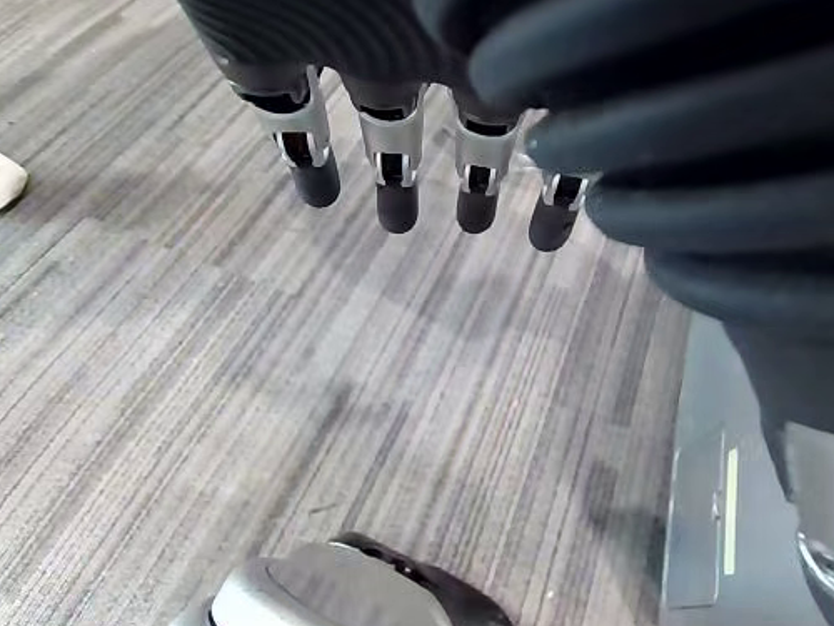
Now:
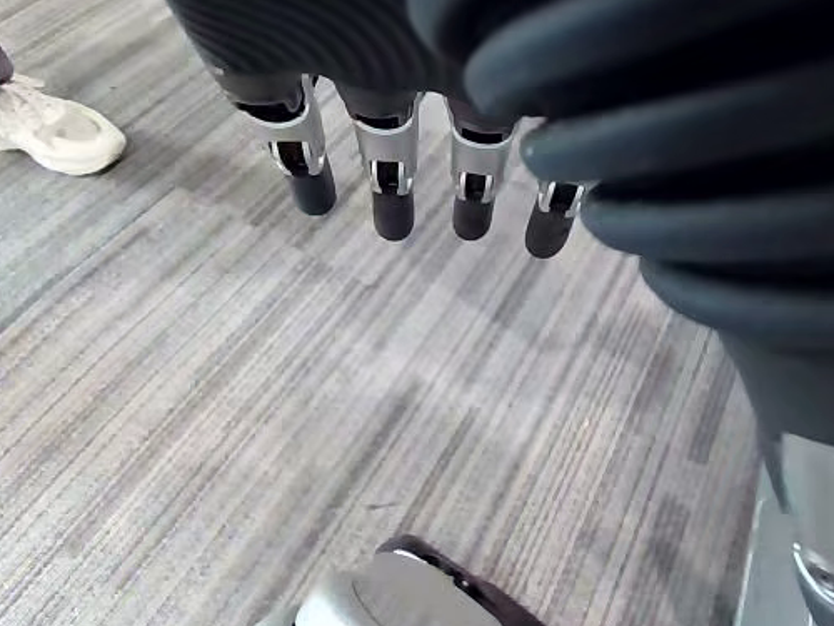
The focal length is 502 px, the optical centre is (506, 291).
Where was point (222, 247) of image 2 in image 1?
[138, 273]
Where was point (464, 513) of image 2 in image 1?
[405, 503]
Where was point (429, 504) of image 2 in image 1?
[370, 501]
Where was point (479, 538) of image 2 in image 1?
[422, 525]
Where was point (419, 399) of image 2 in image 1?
[353, 401]
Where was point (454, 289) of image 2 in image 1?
[379, 290]
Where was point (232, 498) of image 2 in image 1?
[169, 521]
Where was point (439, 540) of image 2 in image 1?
[383, 533]
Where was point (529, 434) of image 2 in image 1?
[462, 420]
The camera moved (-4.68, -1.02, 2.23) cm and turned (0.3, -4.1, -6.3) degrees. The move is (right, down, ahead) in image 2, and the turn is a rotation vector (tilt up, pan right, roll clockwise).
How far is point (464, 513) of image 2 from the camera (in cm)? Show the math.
In image 1: (405, 503)
Lens distortion: small
With the camera's turn undone = (405, 503) rotated by (-0.3, 4.1, 6.3) degrees = (419, 493)
Parallax in x = 419 − 464 = -45 px
Pixels from centre = 419 − 506 = -87 px
Depth = (focal length × move right − pixels from centre × move ahead) / parallax = (502 × (-4.68) − (-87) × 2.23) / (-45) = (-2349.36 − (-194.01)) / (-45) = -2155.35 / (-45) = 47.9 cm
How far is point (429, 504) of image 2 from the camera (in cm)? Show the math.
In image 1: (370, 501)
Lens distortion: small
With the camera's turn undone = (370, 501) rotated by (-0.3, 4.1, 6.3) degrees = (386, 486)
Parallax in x = 386 − 429 = -43 px
Pixels from centre = 386 − 506 = -120 px
Depth = (focal length × move right − pixels from centre × move ahead) / parallax = (502 × (-4.68) − (-120) × 2.23) / (-43) = (-2349.36 − (-267.6)) / (-43) = -2081.76 / (-43) = 48.4 cm
